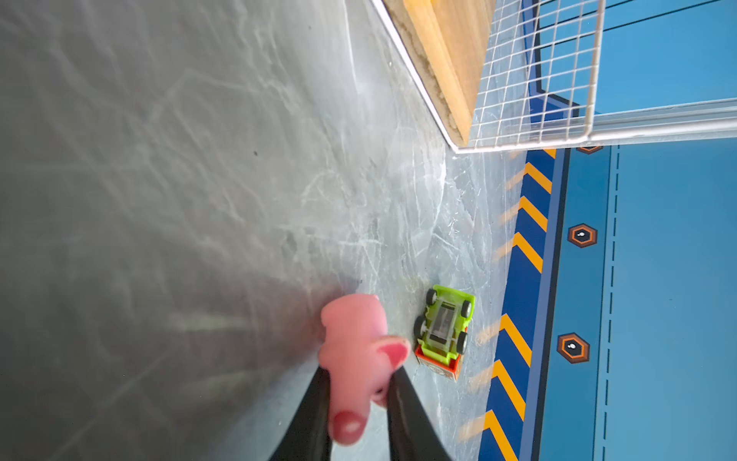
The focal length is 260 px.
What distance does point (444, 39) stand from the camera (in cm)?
14.4

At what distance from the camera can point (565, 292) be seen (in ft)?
1.574

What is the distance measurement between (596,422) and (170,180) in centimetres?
61.8

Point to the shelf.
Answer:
(534, 80)

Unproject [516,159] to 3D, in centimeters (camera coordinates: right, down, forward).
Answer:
(26.7, -10.1, 43.8)

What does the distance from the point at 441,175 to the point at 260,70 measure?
146 mm

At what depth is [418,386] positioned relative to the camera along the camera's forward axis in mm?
192

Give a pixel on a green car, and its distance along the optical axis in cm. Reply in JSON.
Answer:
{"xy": [444, 325], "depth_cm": 17.3}

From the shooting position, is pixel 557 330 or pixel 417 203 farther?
pixel 557 330

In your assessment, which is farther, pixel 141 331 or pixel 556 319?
pixel 556 319

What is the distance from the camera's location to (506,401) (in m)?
0.466

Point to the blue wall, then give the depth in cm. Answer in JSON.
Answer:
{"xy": [657, 259], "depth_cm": 43.7}

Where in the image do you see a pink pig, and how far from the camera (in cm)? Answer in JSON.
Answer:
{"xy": [353, 343], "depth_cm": 8.5}

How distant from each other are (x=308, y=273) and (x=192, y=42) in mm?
72

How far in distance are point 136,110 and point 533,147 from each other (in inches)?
7.59

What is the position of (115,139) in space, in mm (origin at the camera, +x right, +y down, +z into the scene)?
(-51, -16, 54)

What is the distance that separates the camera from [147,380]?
6.2 cm

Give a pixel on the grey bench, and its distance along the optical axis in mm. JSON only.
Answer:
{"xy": [179, 200], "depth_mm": 64}

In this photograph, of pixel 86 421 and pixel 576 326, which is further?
pixel 576 326

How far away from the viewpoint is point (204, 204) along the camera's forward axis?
0.224 feet

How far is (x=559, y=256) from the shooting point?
50.5 cm

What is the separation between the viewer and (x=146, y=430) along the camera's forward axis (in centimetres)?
6.3
